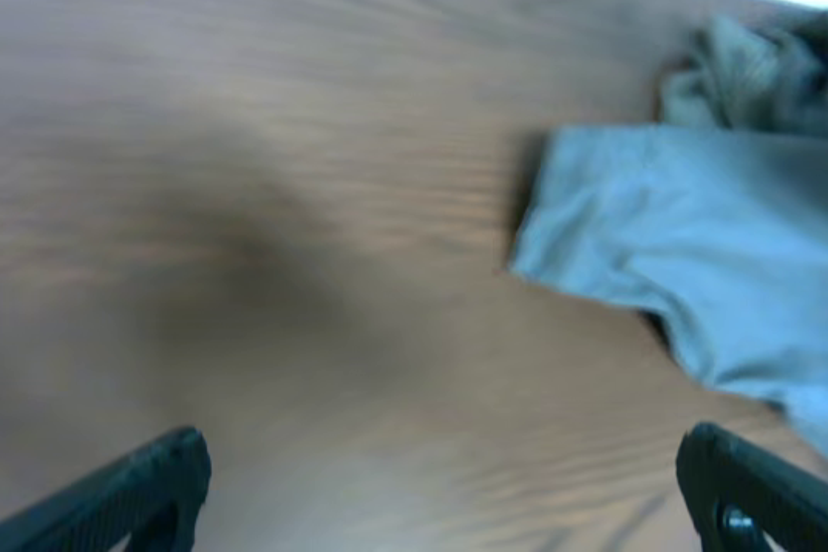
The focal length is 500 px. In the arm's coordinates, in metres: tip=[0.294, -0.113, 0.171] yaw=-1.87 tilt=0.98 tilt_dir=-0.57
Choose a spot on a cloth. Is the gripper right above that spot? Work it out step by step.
Cloth: at (739, 220)
Spot straight below the gripper: (304, 495)
Gap right in the picture: about 0.278 m
Gap up in the picture: about 0.190 m
Picture right, in the arm's axes = (cos(yaw), sin(yaw)) = (cos(-1.87), sin(-1.87)) = (-0.295, -0.956)
Picture up, in the arm's axes = (-sin(yaw), cos(yaw)) = (0.956, -0.295)
Move = gap right * picture right + gap up * picture up = 0.278 * (-0.295, -0.956) + 0.190 * (0.956, -0.295) = (0.100, -0.322) m
New position = tip + move = (0.294, -0.113) + (0.100, -0.322) = (0.394, -0.435) m
Length of the move = sqrt(0.100^2 + (-0.322)^2) = 0.337 m
Lined up (within 0.02 m)? 0.337 >= 0.02, so no
